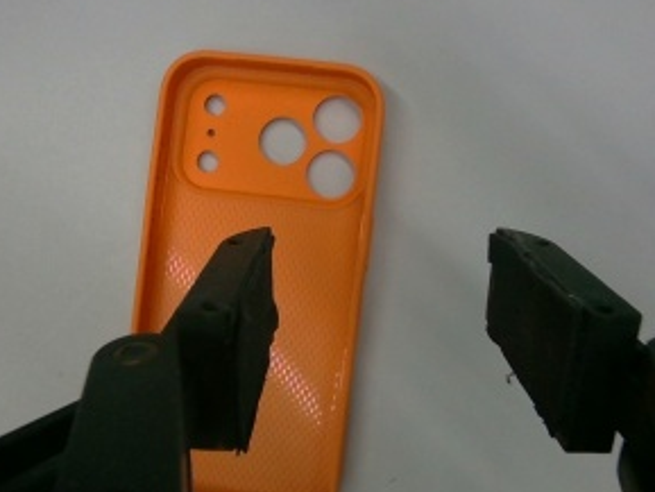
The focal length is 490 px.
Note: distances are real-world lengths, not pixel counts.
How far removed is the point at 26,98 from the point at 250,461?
6.06 inches

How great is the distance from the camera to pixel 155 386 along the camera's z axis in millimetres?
61

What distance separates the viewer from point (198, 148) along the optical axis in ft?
0.569

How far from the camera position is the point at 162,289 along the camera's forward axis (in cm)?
17.4

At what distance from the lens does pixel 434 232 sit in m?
0.168

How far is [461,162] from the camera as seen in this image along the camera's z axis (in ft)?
0.549

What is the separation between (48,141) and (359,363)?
13.8 cm

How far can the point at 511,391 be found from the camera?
0.165 meters

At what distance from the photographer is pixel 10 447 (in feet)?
0.205

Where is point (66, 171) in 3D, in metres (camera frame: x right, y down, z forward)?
(-0.094, -0.027, 0.180)

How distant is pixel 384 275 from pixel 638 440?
10.7 centimetres

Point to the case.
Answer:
(257, 191)

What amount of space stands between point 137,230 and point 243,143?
4.9 cm

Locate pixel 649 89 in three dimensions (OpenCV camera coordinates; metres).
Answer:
(0.109, -0.053, 0.162)

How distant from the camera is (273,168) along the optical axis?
0.171 metres
